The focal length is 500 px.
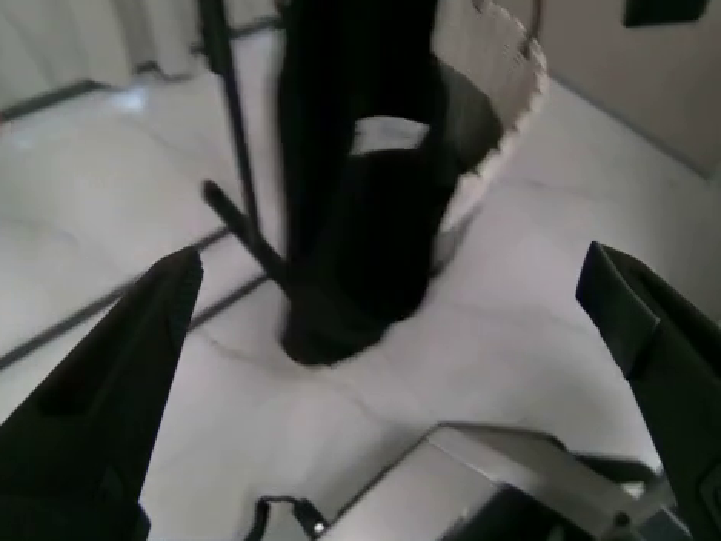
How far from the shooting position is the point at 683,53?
1.15 metres

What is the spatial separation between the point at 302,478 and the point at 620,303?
709mm

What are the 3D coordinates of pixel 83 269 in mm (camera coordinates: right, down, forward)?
(-534, -1, 946)

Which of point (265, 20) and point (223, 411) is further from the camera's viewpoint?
point (265, 20)

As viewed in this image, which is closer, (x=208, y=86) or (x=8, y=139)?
(x=8, y=139)

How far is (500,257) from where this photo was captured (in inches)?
41.44

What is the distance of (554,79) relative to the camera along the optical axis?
139.3cm

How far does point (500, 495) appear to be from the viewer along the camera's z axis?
1.888ft

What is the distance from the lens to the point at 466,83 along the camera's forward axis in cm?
85.9

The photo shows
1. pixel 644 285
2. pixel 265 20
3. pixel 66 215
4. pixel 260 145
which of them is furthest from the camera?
pixel 265 20

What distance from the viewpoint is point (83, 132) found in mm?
1127

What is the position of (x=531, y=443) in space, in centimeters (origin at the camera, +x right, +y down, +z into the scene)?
(20.7, 21.1, 60.8)

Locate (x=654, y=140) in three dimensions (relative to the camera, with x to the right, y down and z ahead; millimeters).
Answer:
(746, -331, 1279)

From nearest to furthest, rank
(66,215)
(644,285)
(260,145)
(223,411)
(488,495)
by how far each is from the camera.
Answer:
(644,285) → (488,495) → (223,411) → (66,215) → (260,145)

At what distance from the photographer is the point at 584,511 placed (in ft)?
1.82

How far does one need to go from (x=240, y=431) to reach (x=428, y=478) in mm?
369

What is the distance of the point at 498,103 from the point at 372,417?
1.812 ft

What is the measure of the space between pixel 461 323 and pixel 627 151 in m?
0.69

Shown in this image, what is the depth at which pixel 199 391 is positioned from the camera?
84.7cm

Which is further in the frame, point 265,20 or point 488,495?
point 265,20

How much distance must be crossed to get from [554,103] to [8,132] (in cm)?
133.7

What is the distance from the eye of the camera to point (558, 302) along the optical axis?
3.311ft

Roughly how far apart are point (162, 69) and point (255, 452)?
951 mm
